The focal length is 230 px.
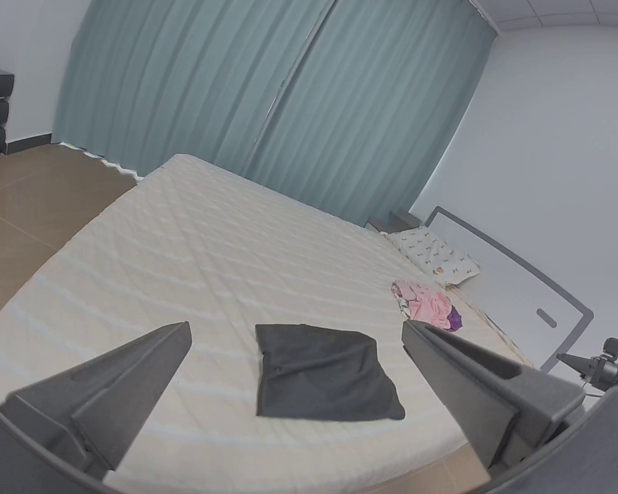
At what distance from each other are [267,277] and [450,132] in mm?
2248

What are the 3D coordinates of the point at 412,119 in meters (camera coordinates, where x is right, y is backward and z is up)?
(0.916, -1.730, 1.080)

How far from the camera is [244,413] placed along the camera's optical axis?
0.317m

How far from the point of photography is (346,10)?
3.806ft

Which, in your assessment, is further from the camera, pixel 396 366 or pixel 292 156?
pixel 292 156

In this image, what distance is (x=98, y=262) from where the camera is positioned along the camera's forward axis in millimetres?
361

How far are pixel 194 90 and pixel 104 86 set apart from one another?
74.3cm

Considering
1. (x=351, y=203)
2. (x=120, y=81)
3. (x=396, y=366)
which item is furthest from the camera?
(x=351, y=203)

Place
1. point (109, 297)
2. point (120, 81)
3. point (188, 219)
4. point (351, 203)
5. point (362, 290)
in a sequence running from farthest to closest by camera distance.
1. point (351, 203)
2. point (120, 81)
3. point (362, 290)
4. point (188, 219)
5. point (109, 297)

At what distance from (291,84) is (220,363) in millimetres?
1707

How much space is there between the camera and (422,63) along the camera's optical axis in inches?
58.06

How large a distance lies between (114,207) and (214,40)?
4.751ft

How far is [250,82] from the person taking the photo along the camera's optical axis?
133.5 cm

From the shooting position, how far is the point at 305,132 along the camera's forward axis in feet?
5.289

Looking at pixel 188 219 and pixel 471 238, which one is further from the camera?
pixel 471 238

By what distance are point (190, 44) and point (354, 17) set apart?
48.33 inches

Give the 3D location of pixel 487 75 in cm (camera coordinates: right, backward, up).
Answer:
(180.3, -155.5, 160.2)

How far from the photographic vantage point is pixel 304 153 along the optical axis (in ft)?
5.564

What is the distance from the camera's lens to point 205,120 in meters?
1.405

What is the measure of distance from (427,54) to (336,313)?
2.175 metres

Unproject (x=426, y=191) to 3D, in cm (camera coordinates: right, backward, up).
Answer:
(115.2, -208.5, 51.8)

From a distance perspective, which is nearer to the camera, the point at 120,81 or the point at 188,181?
the point at 188,181

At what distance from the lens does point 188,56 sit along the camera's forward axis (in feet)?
3.723
